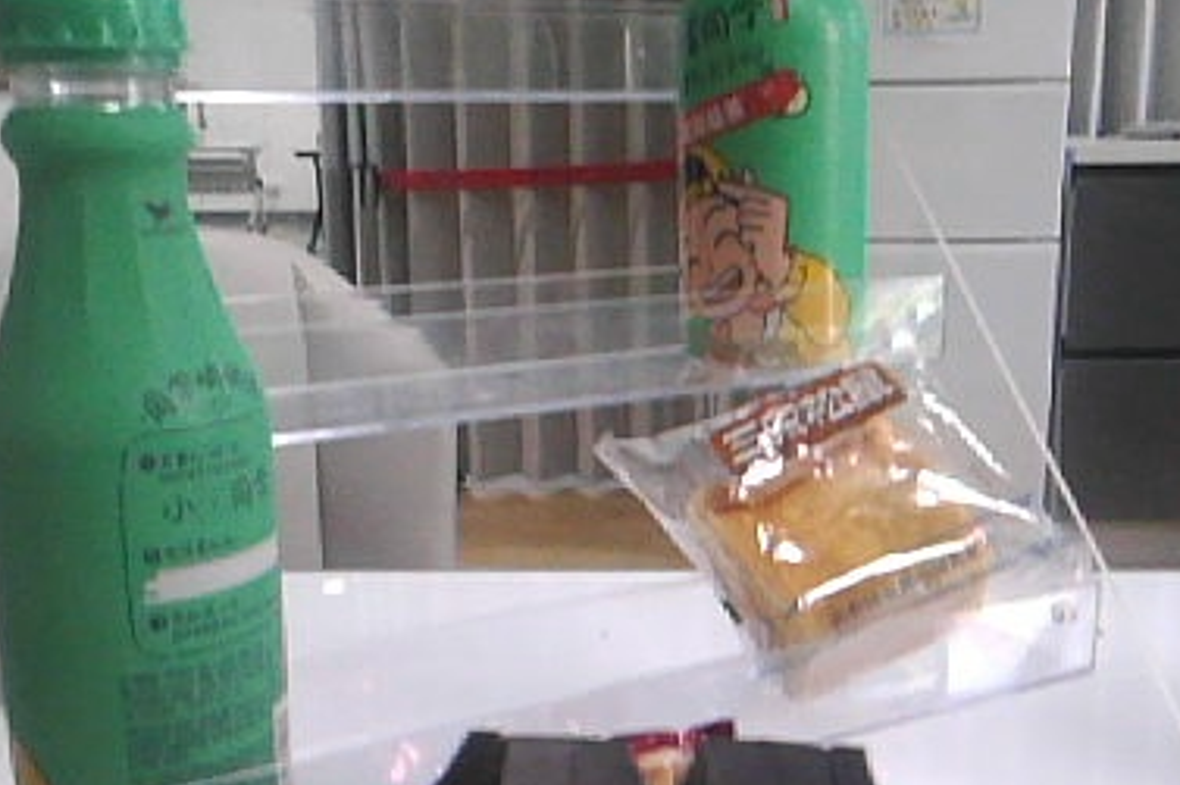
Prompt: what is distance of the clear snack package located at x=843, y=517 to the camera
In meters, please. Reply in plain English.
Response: Roughly 0.468 metres.

